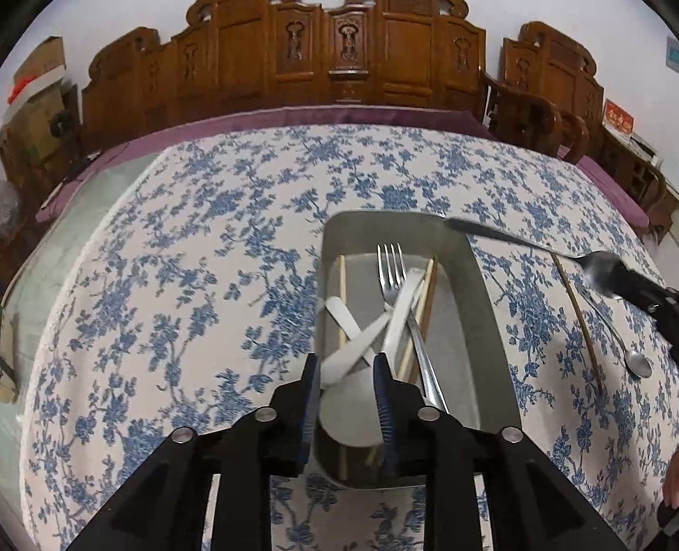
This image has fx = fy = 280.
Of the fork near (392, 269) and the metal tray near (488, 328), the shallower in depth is the metal tray.
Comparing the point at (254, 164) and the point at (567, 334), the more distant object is the point at (254, 164).
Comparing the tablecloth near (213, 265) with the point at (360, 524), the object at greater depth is the tablecloth near (213, 265).
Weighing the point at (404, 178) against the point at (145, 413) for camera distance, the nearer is the point at (145, 413).
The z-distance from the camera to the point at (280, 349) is 21.1 cm.
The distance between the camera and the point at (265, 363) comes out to 20.3 cm.
